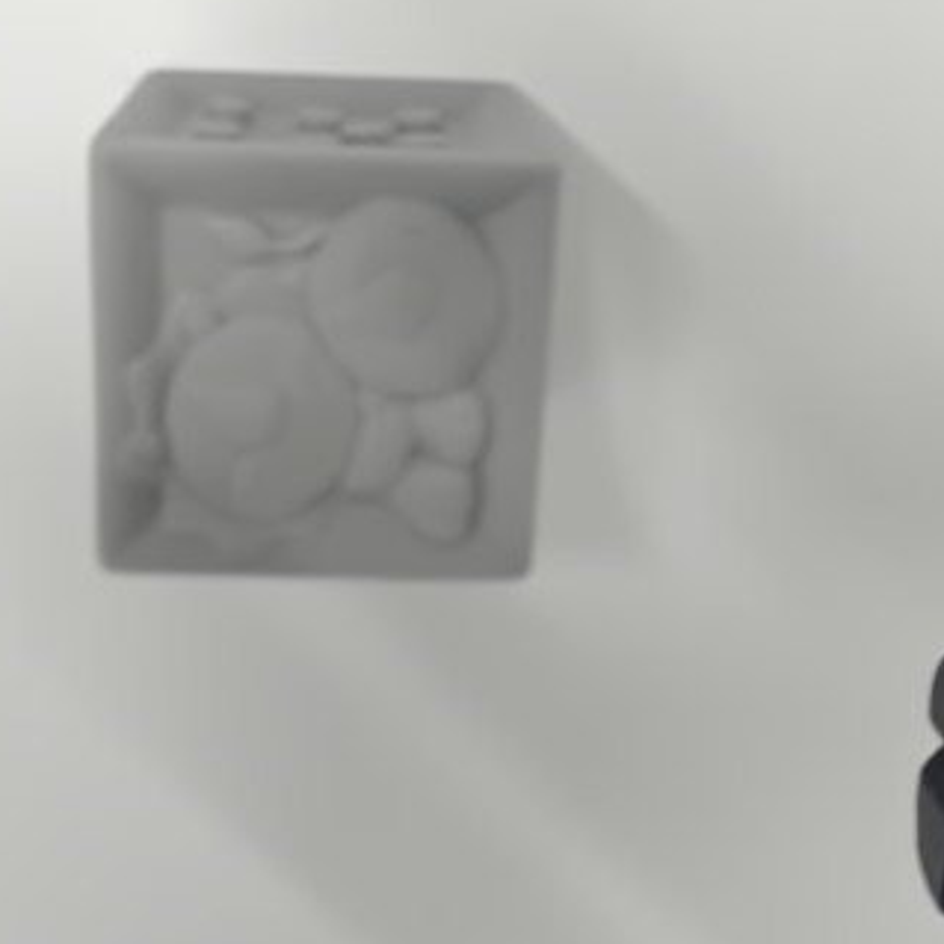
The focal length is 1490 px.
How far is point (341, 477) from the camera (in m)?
0.182
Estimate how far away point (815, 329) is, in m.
0.229
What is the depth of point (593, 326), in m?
0.229
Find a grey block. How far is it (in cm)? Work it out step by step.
Location: (324, 250)
Opposite edges: (94, 319), (547, 330)
Size in the image = sqrt((547 - 94)^2 + (330 - 319)^2) = 453 px
True size: about 5.3 cm
Distance from the camera = focal length * true size / size in the image = 1490 * 5.3 / 453 = 17.4 cm
